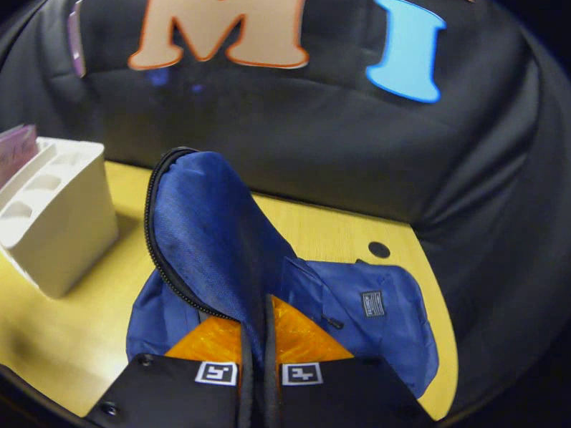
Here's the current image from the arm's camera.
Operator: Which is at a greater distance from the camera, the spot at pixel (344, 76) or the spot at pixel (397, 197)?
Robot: The spot at pixel (397, 197).
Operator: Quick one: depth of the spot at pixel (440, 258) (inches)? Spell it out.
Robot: Twenty-two inches.
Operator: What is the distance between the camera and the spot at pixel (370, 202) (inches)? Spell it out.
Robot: Twenty-one inches.
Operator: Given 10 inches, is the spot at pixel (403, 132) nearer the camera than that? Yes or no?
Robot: No.
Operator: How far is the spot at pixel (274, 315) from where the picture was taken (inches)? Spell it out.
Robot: Four inches.
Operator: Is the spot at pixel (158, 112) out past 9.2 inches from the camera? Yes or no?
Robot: Yes.
